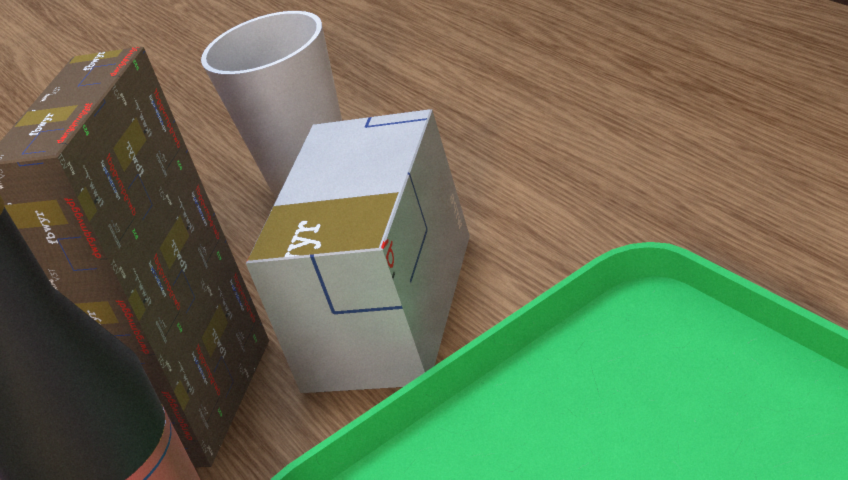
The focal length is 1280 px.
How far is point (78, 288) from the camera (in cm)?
55.2
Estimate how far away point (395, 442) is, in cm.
58.3
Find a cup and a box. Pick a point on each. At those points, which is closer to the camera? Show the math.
Cup: at (274, 89), depth ≈ 72.3 cm
Box: at (362, 253), depth ≈ 57.1 cm
Compare the depths: 57.1 < 72.3
Answer: box
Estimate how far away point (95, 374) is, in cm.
42.5
